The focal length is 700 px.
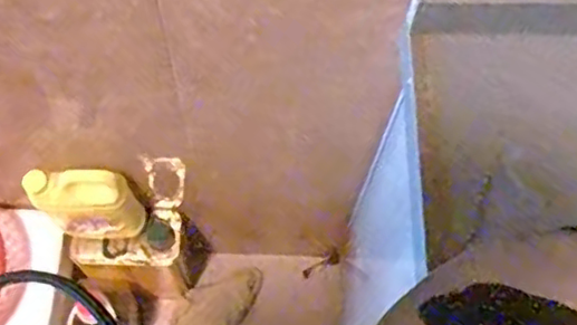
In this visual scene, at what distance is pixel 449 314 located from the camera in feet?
1.507

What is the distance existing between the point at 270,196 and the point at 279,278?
0.500 feet

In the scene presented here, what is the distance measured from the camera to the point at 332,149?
52.08 inches

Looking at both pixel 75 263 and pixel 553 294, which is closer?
pixel 553 294

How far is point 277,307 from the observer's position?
4.233 ft

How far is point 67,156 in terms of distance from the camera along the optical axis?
46.49 inches

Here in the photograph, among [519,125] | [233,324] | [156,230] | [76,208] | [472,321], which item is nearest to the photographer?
[472,321]

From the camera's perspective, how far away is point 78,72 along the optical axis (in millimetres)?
1053

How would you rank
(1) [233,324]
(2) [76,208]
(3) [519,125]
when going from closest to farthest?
(3) [519,125] → (2) [76,208] → (1) [233,324]

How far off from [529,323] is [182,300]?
0.893m

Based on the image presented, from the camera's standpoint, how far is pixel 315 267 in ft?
4.363

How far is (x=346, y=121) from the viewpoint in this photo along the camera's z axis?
4.232ft

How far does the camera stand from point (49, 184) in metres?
0.934

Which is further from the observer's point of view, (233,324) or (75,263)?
(233,324)

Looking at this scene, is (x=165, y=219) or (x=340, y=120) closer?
(x=165, y=219)

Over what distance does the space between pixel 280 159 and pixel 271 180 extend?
44 mm

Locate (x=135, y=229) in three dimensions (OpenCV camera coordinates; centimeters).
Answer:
(-23.9, 10.4, 108.3)

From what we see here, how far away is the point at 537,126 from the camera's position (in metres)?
0.580

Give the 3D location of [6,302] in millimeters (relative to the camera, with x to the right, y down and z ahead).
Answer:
(-427, 211, 1038)

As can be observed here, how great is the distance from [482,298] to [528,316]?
31 millimetres

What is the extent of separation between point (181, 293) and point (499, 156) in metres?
0.846

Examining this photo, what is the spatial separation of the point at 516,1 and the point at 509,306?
24.6 centimetres

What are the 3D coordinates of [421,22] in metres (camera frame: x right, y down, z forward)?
(0.107, -0.114, 0.578)
